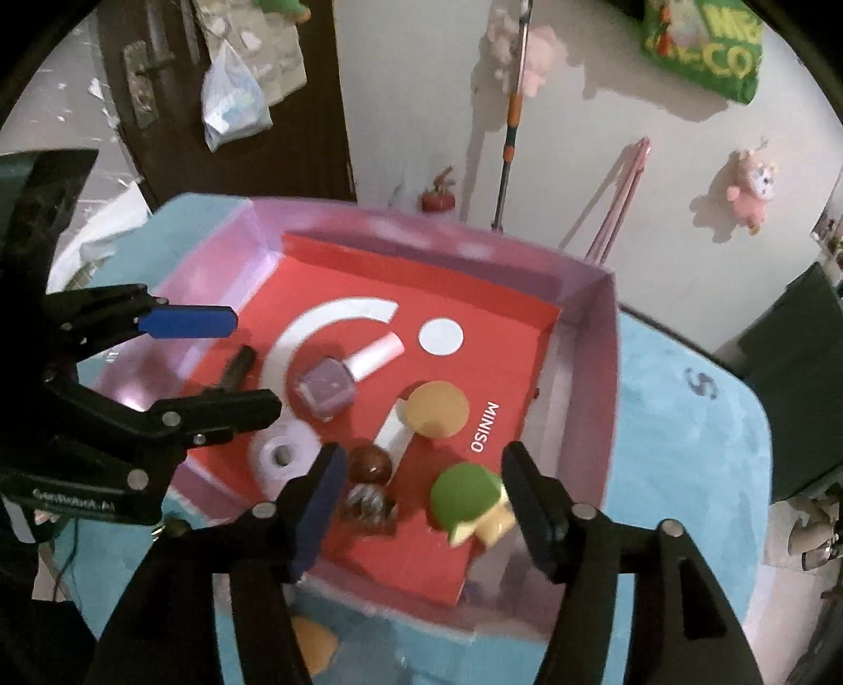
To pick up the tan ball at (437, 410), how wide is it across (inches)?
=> roughly 1.5 inches
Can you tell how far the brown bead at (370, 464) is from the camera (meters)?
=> Around 0.171 meters.
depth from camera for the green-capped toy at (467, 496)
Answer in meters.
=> About 0.152 meters from the camera.
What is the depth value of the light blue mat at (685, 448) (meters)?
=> I'd estimate 0.188 meters.
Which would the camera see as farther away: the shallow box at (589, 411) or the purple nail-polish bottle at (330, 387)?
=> The purple nail-polish bottle is deeper.
